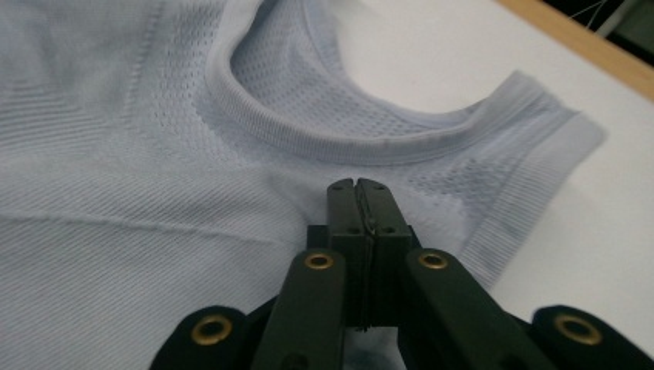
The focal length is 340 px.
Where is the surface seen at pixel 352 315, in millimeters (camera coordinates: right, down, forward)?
(6, 30, 78)

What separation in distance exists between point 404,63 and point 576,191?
0.371ft

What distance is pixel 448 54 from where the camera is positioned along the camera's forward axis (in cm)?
21.1

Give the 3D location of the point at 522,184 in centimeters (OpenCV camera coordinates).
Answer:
(5.4, 0.0, 9.2)

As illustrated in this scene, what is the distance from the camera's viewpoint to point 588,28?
4.164 feet

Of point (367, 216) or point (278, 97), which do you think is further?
point (278, 97)

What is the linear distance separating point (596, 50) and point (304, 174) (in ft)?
1.03

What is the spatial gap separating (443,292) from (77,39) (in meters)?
0.12

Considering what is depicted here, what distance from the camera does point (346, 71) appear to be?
0.19 meters

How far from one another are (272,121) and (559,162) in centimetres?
8.2

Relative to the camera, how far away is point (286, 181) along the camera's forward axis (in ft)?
0.33

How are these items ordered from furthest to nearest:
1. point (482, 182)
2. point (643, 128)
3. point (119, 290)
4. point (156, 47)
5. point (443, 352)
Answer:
point (643, 128) → point (156, 47) → point (482, 182) → point (119, 290) → point (443, 352)

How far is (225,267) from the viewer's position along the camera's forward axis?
84mm

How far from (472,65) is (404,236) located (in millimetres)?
175

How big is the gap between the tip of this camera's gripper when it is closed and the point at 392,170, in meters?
0.02

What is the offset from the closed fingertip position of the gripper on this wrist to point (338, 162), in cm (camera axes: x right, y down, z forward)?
(-0.5, -1.4, 0.2)

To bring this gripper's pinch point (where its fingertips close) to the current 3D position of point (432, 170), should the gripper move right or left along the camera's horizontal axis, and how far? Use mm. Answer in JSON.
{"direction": "right", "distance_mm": 27}

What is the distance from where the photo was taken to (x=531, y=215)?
91 mm

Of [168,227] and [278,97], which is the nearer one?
[168,227]

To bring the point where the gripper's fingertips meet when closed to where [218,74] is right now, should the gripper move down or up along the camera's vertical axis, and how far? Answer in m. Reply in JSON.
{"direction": "up", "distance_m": 0.042}

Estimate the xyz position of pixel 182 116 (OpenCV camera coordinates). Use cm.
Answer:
(-4.9, -2.3, 11.4)

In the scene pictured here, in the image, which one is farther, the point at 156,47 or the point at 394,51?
the point at 394,51

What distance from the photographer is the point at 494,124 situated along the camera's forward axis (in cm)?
10.6

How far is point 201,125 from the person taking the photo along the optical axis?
0.372 feet

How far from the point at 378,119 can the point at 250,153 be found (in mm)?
71

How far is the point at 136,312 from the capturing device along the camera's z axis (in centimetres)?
7.6

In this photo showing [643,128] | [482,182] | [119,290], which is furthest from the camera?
[643,128]
